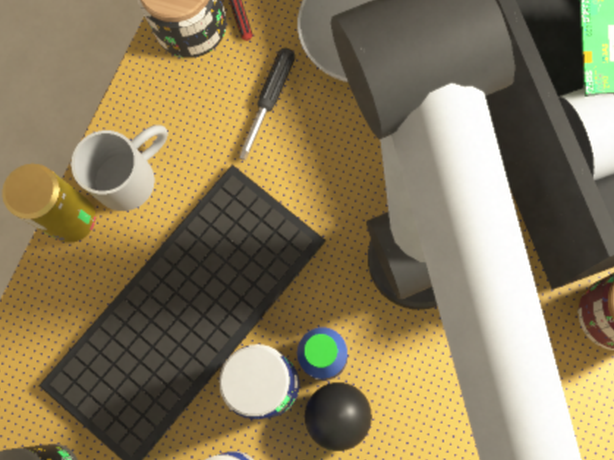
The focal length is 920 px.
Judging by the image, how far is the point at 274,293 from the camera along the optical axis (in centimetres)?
95.5

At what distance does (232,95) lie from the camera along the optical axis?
101.3cm

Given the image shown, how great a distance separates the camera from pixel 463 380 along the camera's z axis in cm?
56.9

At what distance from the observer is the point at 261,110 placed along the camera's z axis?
0.993 meters

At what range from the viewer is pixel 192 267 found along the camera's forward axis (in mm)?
962

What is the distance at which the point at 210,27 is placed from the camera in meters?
0.968

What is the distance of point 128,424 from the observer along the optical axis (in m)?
0.935

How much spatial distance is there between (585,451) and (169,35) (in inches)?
23.79

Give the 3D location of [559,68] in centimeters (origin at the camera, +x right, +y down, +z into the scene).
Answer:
(27.9, -17.9, 99.8)

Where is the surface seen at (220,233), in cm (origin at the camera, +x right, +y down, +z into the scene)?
(-9.1, 0.4, 97.0)

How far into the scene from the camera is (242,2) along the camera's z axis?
40.70 inches

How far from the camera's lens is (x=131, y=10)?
1732mm

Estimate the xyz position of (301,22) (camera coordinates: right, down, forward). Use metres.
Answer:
(-0.006, -0.224, 0.984)
